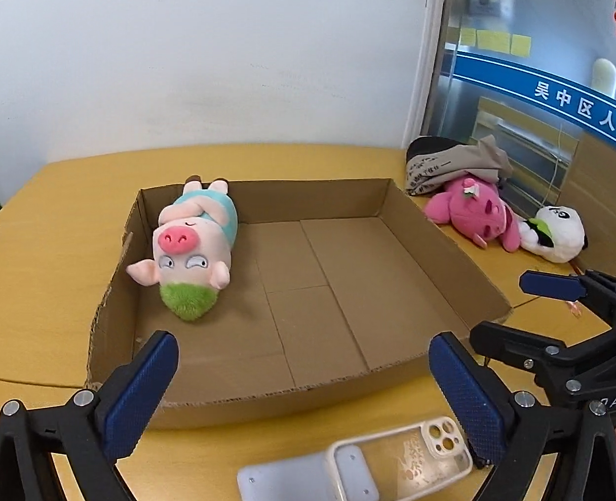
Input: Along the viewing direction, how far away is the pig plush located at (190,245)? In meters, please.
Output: 0.306 meters
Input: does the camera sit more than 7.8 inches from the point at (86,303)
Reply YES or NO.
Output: YES
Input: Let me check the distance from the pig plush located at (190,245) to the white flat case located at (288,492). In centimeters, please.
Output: 25.7 centimeters
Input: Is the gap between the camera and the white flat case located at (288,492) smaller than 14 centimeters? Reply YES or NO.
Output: NO
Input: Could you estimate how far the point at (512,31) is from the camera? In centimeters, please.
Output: 61.5 centimeters
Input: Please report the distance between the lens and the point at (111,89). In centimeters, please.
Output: 67.7 centimeters
